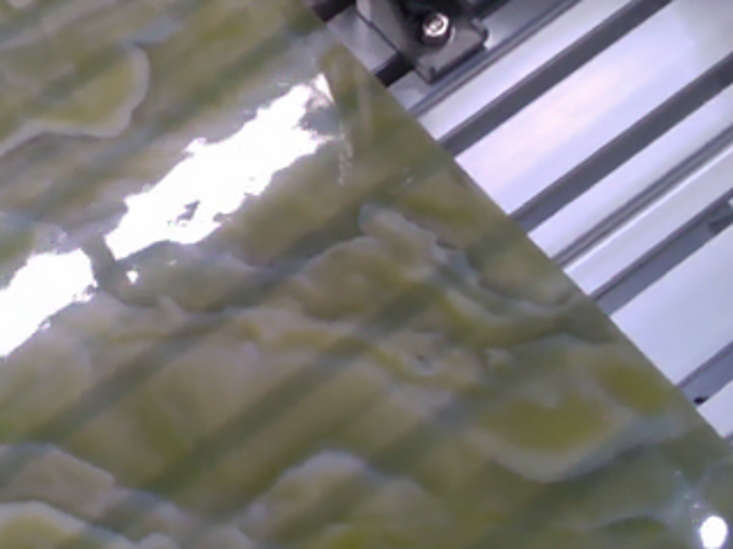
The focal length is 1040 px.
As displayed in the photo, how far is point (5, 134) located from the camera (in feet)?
1.315

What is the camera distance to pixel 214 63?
0.411 meters

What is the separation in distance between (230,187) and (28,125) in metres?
0.089

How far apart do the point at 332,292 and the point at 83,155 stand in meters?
0.114

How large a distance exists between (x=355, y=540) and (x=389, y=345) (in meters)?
0.068

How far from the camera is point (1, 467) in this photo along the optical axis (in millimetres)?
347

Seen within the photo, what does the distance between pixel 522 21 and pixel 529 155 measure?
0.192 ft

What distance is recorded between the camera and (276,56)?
410 millimetres

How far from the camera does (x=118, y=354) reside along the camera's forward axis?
36.2 centimetres

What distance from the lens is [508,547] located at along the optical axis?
333mm

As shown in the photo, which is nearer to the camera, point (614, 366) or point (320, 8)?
point (614, 366)

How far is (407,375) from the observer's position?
0.356m

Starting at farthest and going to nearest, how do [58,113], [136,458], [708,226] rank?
1. [58,113]
2. [708,226]
3. [136,458]

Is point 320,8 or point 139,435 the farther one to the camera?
point 320,8

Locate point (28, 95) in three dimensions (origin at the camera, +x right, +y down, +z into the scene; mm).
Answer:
(-136, -73, 408)

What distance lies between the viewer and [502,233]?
0.376m

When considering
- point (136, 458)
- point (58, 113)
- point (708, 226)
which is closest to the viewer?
point (136, 458)

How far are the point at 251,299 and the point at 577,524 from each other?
0.431 feet

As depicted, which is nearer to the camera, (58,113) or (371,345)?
(371,345)

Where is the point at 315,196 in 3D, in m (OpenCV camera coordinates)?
(-0.019, -0.029, 0.385)

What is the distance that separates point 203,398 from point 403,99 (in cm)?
13.8

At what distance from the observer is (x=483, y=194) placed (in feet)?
1.256

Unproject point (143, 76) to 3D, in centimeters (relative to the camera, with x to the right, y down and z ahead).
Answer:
(-8.9, -7.9, 40.9)
